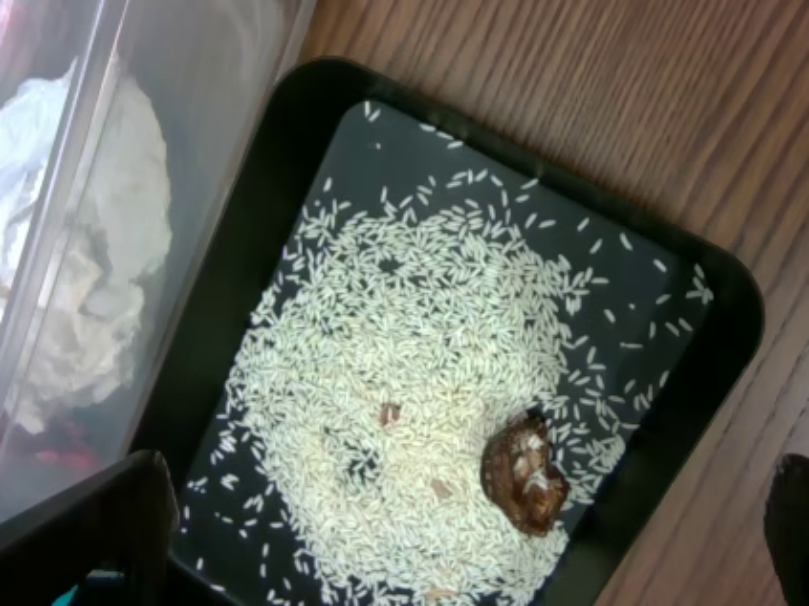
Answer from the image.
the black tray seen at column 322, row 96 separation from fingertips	18.5 centimetres
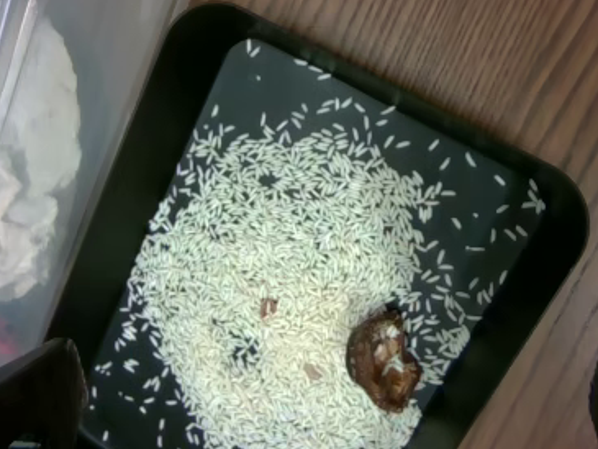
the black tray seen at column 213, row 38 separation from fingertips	18.9 centimetres
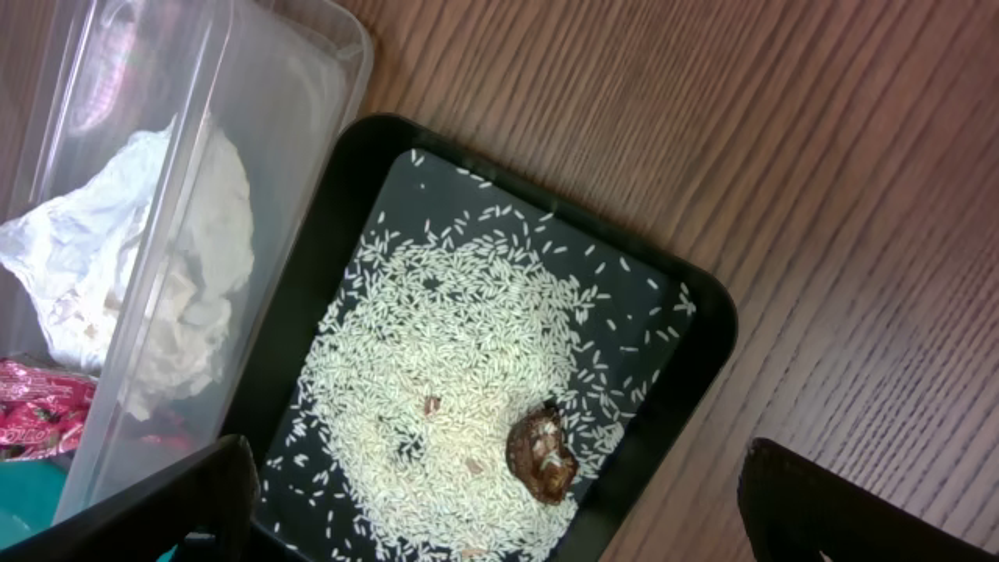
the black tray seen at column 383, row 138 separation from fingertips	18.4 centimetres
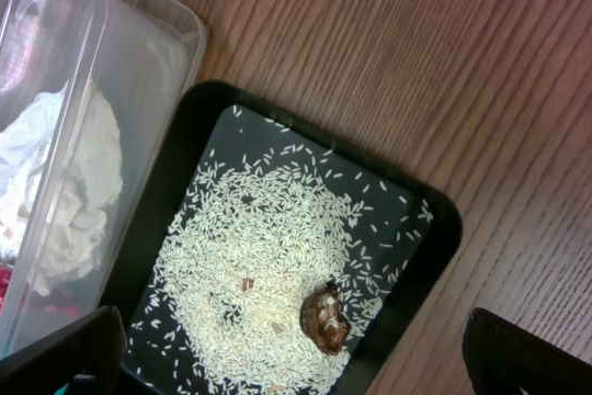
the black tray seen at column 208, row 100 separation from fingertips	18.3 centimetres
